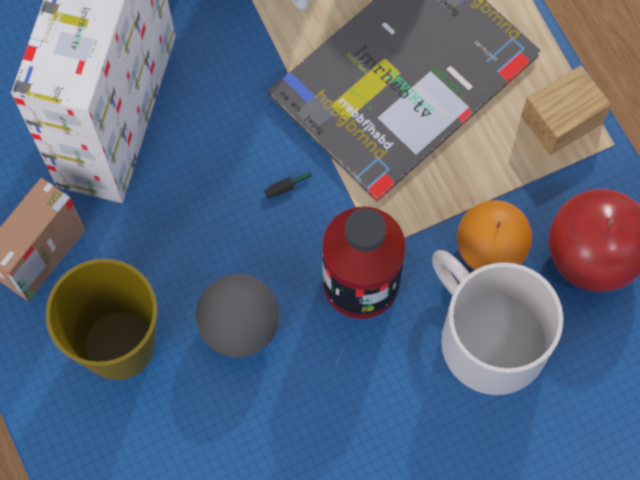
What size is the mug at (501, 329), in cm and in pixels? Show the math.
Actual span ≈ 10.6 cm
Edge pixels: (494, 264), (509, 392)
Span in the image = √((509 - 494)² + (392 - 264)²) = 129 px
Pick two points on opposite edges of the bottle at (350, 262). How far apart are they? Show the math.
Actual span ≈ 6.2 cm
Edge pixels: (322, 262), (403, 262)
Span in the image = 403 - 322 = 81 px
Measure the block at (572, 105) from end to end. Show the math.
Actual span ≈ 6.6 cm
Edge pixels: (532, 130), (599, 89)
Span in the image = √((599 - 532)² + (130 - 89)²) = 79 px
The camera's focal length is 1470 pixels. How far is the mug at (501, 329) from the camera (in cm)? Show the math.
Depth = focal length × actual span / span in the image = 1470 × 10.6 / 129 = 120.8 cm
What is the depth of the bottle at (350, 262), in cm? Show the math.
Depth = focal length × actual span / span in the image = 1470 × 6.2 / 81 = 112.5 cm
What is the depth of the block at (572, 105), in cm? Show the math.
Depth = focal length × actual span / span in the image = 1470 × 6.6 / 79 = 122.8 cm
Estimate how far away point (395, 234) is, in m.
1.12
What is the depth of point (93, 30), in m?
1.07
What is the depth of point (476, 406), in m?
1.18
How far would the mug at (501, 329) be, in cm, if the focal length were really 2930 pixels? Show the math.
Depth = focal length × actual span / span in the image = 2930 × 10.6 / 129 = 240.8 cm
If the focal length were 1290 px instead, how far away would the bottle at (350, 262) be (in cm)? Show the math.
Depth = focal length × actual span / span in the image = 1290 × 6.2 / 81 = 98.7 cm
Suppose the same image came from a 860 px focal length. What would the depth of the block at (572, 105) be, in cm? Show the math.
Depth = focal length × actual span / span in the image = 860 × 6.6 / 79 = 71.8 cm
